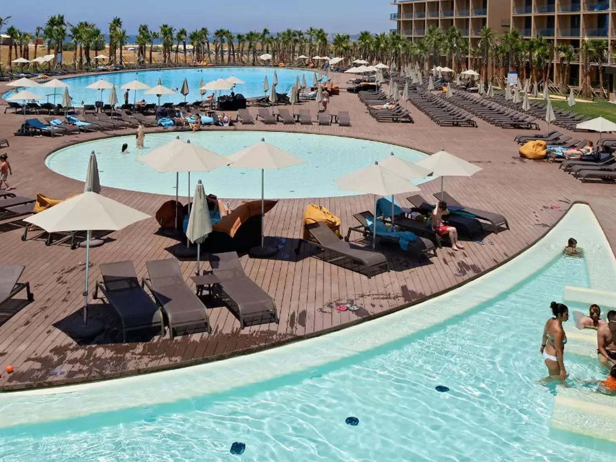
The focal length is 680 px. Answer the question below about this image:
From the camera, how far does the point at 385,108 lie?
36649 millimetres

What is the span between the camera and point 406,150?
83.4 ft

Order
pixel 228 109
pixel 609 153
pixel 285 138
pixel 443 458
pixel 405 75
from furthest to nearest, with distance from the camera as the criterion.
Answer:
1. pixel 405 75
2. pixel 228 109
3. pixel 285 138
4. pixel 609 153
5. pixel 443 458

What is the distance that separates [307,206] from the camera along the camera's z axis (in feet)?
48.8

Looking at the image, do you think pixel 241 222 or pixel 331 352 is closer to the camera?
pixel 331 352

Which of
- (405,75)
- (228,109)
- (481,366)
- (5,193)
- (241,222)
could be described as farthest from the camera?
(405,75)

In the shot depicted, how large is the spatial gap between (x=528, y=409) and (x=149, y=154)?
8.30m

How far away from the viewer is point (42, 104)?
3421 cm

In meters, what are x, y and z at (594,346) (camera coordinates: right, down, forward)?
(3.84, 1.54, 9.30)

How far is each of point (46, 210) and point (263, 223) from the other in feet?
18.7

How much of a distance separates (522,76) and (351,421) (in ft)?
202

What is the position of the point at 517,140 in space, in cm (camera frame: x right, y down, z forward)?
(830, -360, 2709)

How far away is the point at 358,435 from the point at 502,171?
15.6 meters

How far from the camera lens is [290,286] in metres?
11.0

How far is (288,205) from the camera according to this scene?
16247mm

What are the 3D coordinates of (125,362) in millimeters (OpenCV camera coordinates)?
(-2214, 1595, 8207)

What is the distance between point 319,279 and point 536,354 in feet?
12.1

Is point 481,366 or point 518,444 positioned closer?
point 518,444

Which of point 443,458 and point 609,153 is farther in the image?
point 609,153

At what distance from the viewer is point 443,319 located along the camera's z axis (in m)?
10.2

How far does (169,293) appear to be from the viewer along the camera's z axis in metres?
9.66

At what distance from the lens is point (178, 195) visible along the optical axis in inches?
652

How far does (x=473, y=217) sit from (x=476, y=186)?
16.0 ft
